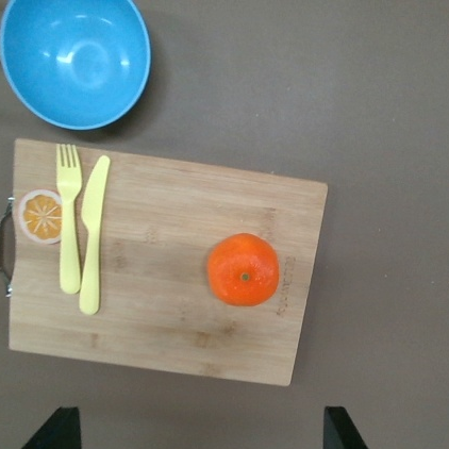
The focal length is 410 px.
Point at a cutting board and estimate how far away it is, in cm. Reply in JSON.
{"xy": [160, 319], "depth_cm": 46.6}
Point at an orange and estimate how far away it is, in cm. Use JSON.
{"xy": [243, 268], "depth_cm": 39.2}
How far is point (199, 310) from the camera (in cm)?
46.4
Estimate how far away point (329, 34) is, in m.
0.416
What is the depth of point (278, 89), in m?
0.427
